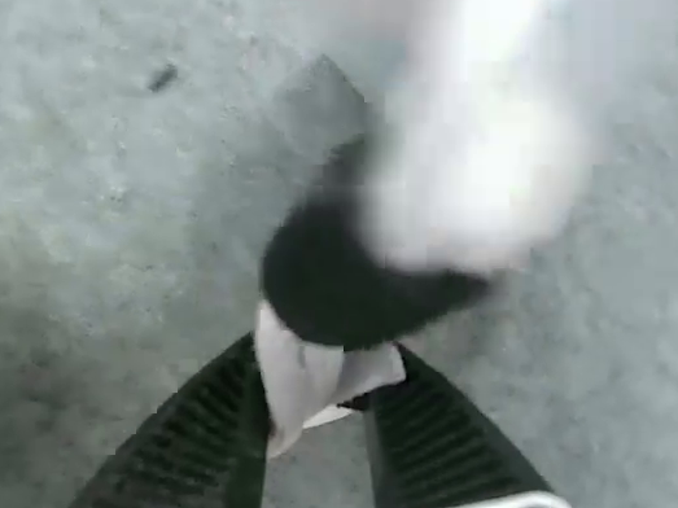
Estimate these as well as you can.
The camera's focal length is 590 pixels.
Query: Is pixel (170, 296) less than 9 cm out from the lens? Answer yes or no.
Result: No
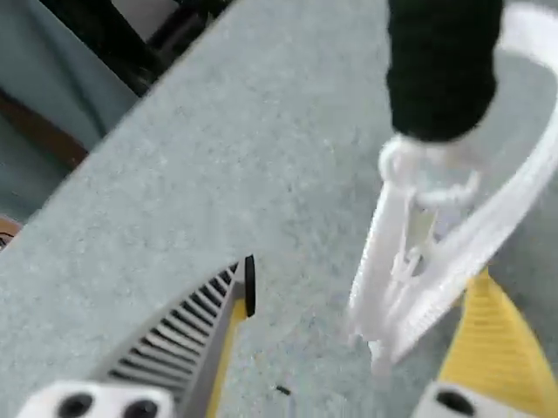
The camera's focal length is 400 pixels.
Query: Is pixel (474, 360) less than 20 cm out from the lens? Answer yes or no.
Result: Yes
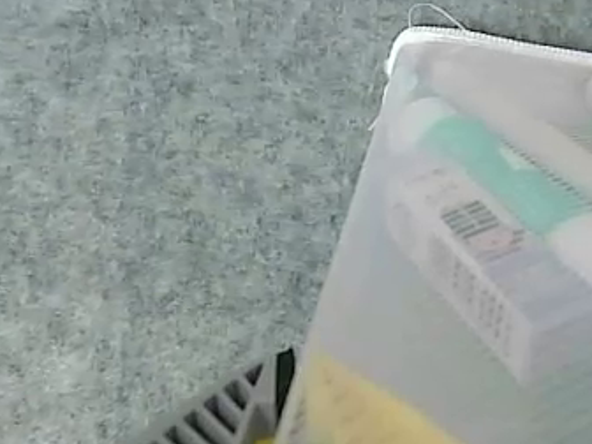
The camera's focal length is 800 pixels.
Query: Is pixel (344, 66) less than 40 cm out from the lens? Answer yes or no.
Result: Yes
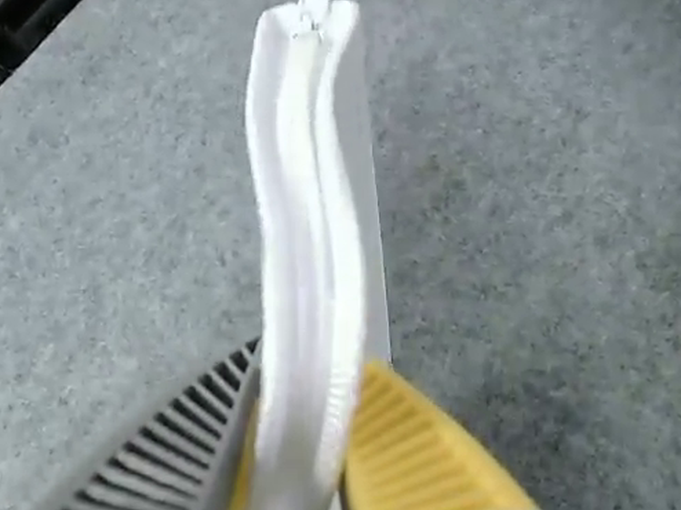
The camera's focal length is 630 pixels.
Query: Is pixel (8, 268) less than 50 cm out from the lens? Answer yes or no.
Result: Yes
